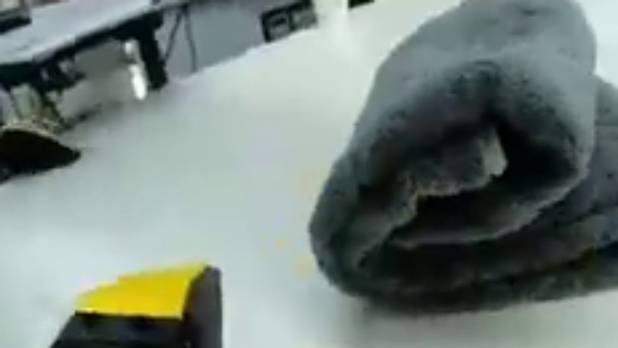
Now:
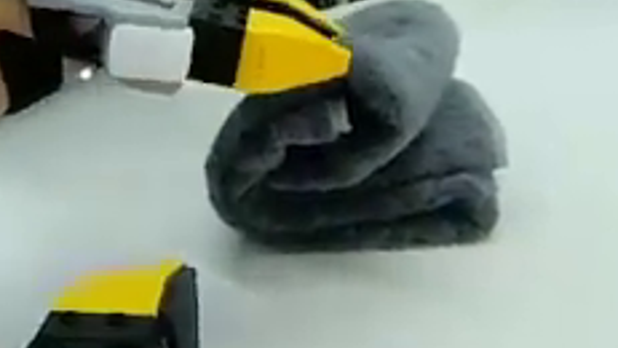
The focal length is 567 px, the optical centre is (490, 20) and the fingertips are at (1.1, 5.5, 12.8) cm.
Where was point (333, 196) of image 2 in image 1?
[481, 248]
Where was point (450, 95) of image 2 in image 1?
[600, 100]
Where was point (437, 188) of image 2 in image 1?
[612, 222]
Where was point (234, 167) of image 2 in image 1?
[349, 227]
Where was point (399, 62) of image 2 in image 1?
[559, 75]
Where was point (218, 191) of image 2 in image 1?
[328, 255]
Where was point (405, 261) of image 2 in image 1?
[571, 311]
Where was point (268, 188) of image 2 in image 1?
[395, 247]
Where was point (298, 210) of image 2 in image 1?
[435, 267]
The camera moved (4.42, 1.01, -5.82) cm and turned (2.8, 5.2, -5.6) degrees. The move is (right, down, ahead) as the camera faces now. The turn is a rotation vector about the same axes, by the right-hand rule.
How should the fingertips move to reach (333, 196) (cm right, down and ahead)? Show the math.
Same point in image 1: (481, 248)
Lens distortion: significant, but it mostly cancels in the depth
Corrected for the turn = (481, 248) rotated by (-2.8, -5.2, 5.6) degrees = (404, 278)
Shift in y = 278 − 196 = 82 px
Pixels from centre = 278 − 20 = 258 px
Depth = (focal length × move down − pixels from centre × move ahead) / shift = (567 × 1.01 − 258 × (-5.82)) / 82 = (572.67 − (-1501.56)) / 82 = 2074.23 / 82 = 25.3 cm
Right of the camera ≈ -7.4 cm
Down from the camera ≈ 8.3 cm
From the fingertips = (right, down, depth) − fingertips = (-7.4, 8.3, 25.3) − (1.1, 5.5, 12.8) = (-8.5, 2.8, 12.5) cm
Between the fingers? no
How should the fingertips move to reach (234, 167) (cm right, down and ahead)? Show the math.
Same point in image 1: (349, 227)
Lens distortion: significant, but it mostly cancels in the depth
Corrected for the turn = (349, 227) rotated by (-2.8, -5.2, 5.6) degrees = (268, 247)
Shift in y = 247 − 167 = 80 px
Pixels from centre = 247 − 20 = 227 px
Depth = (focal length × move down − pixels from centre × move ahead) / shift = (567 × 1.01 − 227 × (-5.82)) / 80 = (572.67 − (-1321.14)) / 80 = 1893.81 / 80 = 23.7 cm
Right of the camera ≈ -11.8 cm
Down from the camera ≈ 6.8 cm
From the fingertips = (right, down, depth) − fingertips = (-11.8, 6.8, 23.7) − (1.1, 5.5, 12.8) = (-12.9, 1.3, 10.9) cm
Between the fingers? no
